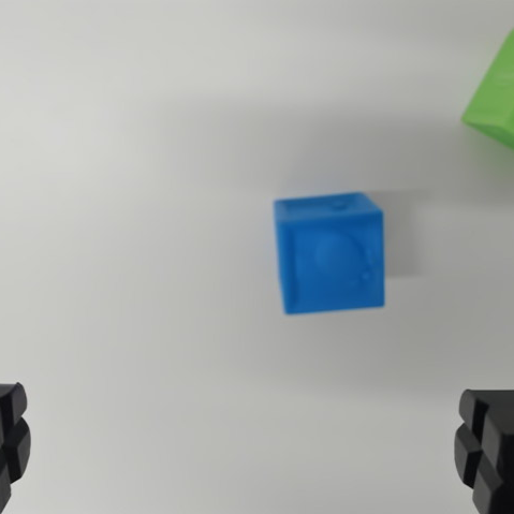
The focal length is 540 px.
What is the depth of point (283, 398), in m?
0.363
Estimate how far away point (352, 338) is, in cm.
35.2
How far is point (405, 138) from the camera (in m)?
0.317
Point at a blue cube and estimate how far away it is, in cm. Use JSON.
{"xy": [329, 235], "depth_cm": 28.4}
